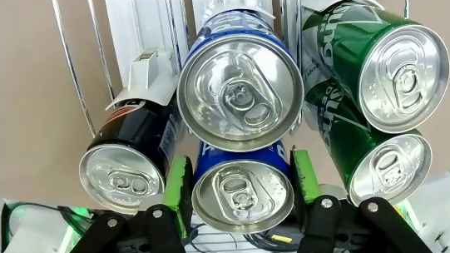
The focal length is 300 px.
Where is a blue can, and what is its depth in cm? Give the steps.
Position in the image: (241, 195)
Edges: (193, 188), (291, 186)
Apparent size = sqrt((291 - 193)^2 + (188 - 186)^2) = 98 px
True size ≈ 4.6 cm
Depth = focal length * true size / apparent size = 300 * 4.6 / 98 = 14.1 cm
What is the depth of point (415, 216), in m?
0.47
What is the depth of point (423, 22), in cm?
24.3
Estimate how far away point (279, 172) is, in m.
0.13
